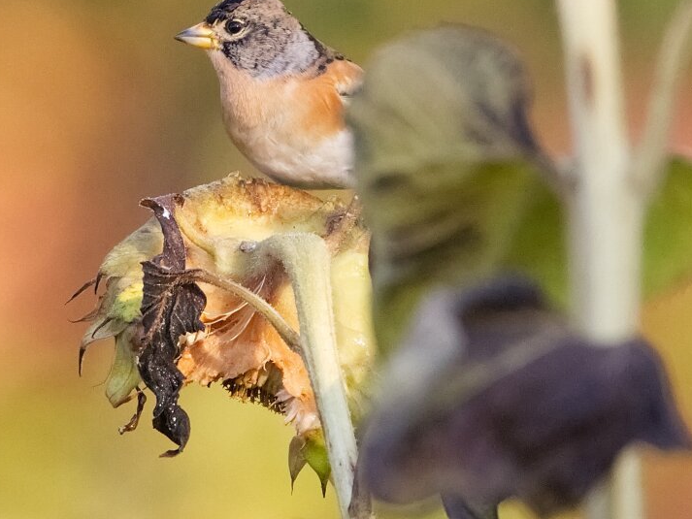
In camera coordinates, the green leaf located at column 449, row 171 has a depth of 65.9 centimeters.
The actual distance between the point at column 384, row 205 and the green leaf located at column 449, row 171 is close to 1.9 centimeters.
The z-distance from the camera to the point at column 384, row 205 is 66.3 centimeters.
